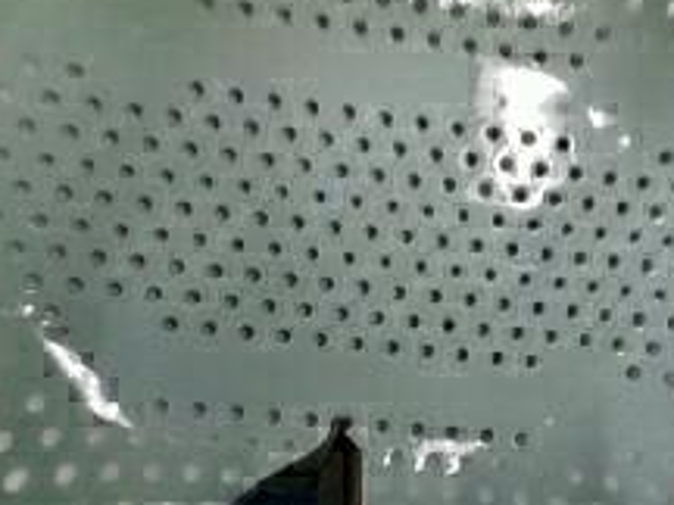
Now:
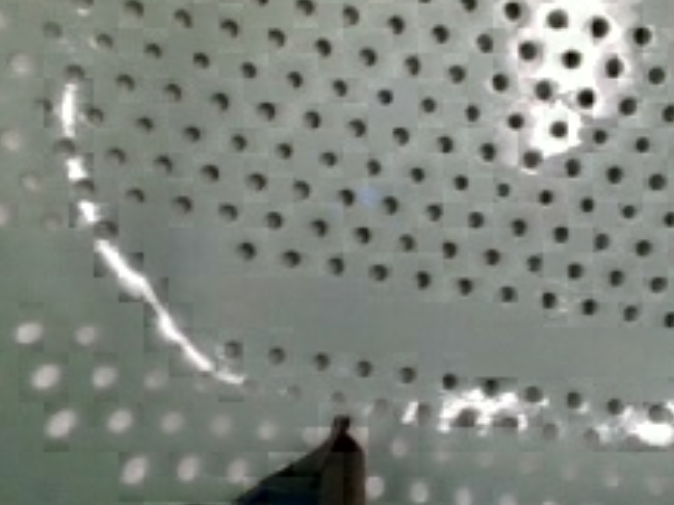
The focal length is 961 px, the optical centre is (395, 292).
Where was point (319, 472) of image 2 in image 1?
on the gripper
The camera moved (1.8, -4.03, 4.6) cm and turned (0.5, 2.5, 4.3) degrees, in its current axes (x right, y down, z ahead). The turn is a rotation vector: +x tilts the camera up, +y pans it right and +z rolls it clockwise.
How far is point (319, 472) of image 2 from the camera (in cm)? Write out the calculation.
In image 1: it moves with the camera, so can't triangulate
Estimated depth: about 14.1 cm
